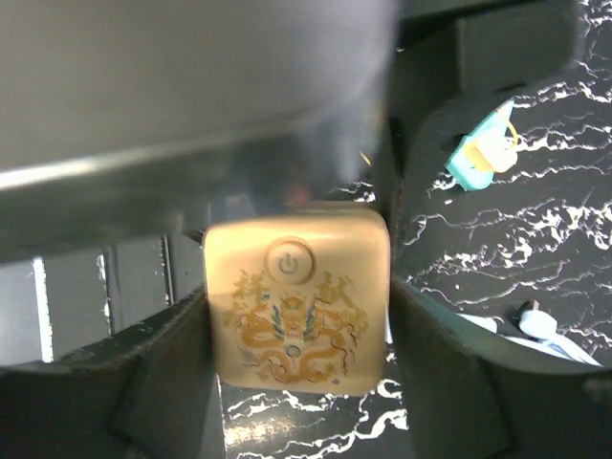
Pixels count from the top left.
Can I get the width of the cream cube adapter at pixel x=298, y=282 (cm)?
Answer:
around 5.5 centimeters
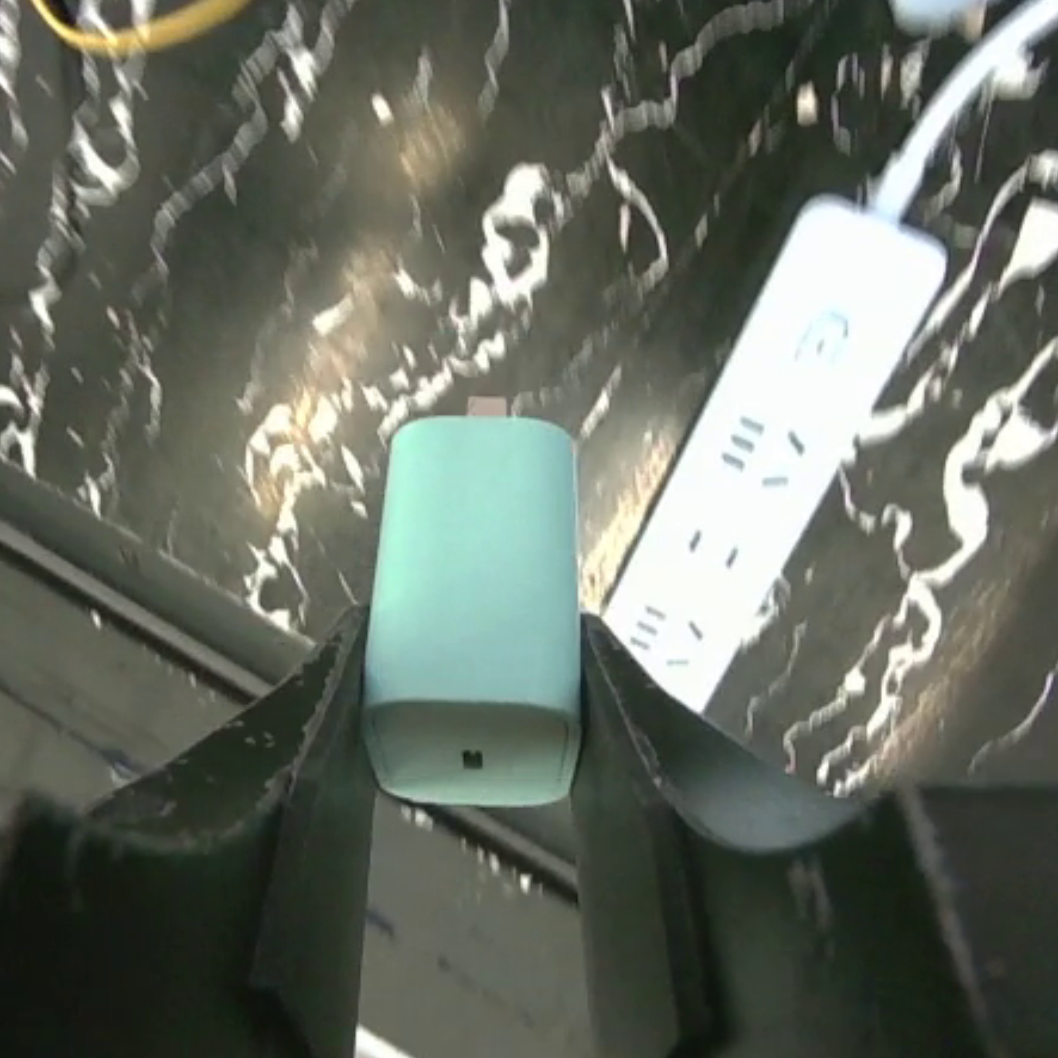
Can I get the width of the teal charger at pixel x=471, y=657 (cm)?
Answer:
around 2.8 centimeters
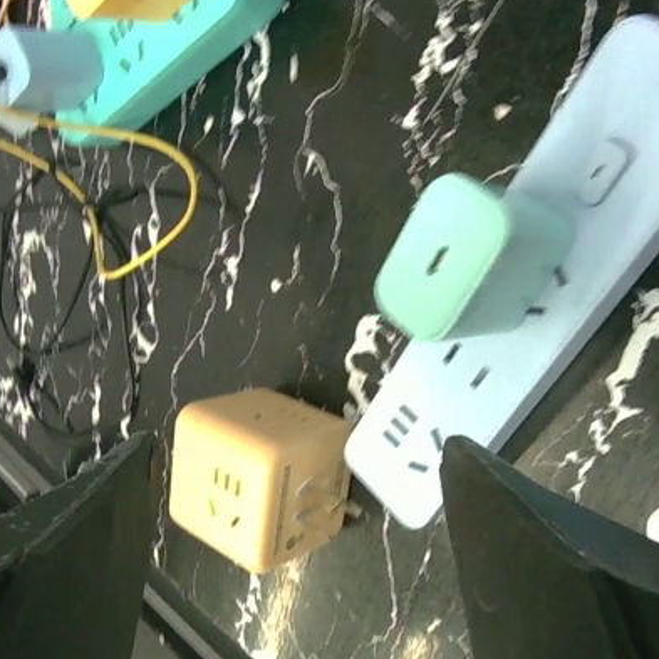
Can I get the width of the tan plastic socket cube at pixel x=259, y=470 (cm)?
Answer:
around 7.5 centimeters
